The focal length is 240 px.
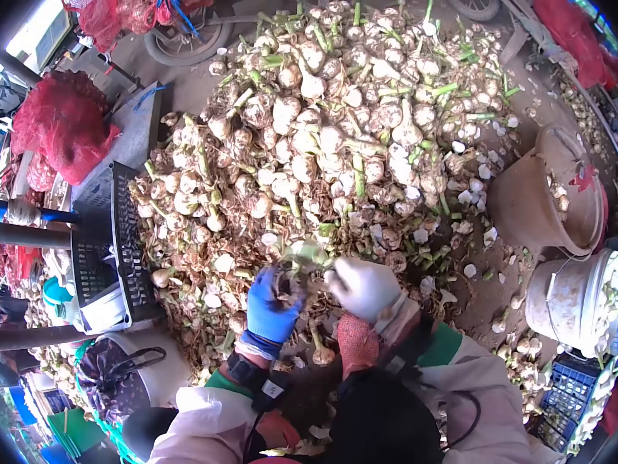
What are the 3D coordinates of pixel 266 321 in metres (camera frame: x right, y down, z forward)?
(-0.057, 0.119, 0.300)

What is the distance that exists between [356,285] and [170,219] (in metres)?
0.435

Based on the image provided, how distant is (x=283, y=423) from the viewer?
45.5 centimetres

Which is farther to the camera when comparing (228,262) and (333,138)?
(228,262)

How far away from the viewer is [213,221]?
0.513 meters

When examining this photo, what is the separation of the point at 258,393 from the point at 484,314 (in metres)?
0.605

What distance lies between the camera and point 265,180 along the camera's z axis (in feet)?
1.651

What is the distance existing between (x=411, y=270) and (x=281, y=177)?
14.77 inches

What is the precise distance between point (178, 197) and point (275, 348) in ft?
1.265

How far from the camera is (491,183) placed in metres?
0.526

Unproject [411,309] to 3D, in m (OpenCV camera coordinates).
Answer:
(0.145, 0.109, 0.300)

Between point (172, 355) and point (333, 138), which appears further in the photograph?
point (172, 355)

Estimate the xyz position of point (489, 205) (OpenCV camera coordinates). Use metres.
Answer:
(0.499, -0.078, 0.520)

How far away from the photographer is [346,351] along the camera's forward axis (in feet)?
1.627

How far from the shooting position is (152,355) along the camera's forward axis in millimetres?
420

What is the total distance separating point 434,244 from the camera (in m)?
0.532

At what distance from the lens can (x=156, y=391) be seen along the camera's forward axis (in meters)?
0.372

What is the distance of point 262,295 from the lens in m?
0.306

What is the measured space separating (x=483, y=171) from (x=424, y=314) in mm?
504

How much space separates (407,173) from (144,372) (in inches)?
28.73
